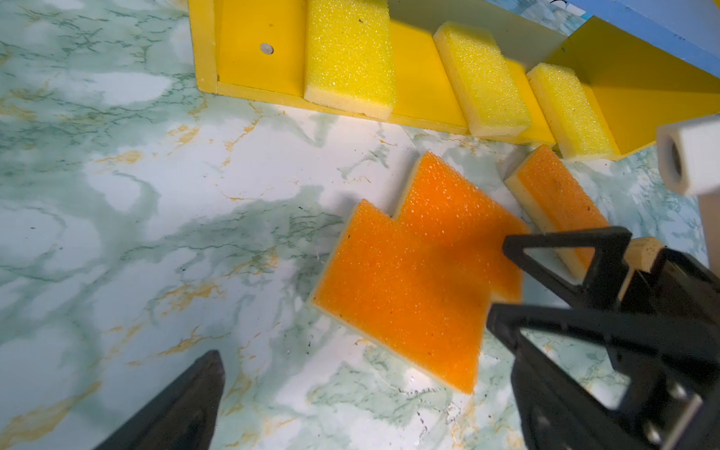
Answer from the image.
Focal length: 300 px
Estimate, in the real 3D scene, the distance from the point at (x=529, y=218) to the point at (x=292, y=211).
a) 237 mm b) 155 mm
a
How far back from the lens is the point at (x=691, y=20)?
a) 232 mm b) 161 mm
a
Which one is closer up, the point at (x=647, y=6) or the point at (x=662, y=421)?
a) the point at (x=647, y=6) b) the point at (x=662, y=421)
b
Roughly how far is the point at (x=662, y=421) from the point at (x=80, y=65) in the actual scene?
a) 332 mm b) 643 mm
a
For this image, determine the depth of the point at (x=529, y=218).
a) 298 mm b) 589 mm c) 212 mm d) 419 mm
a
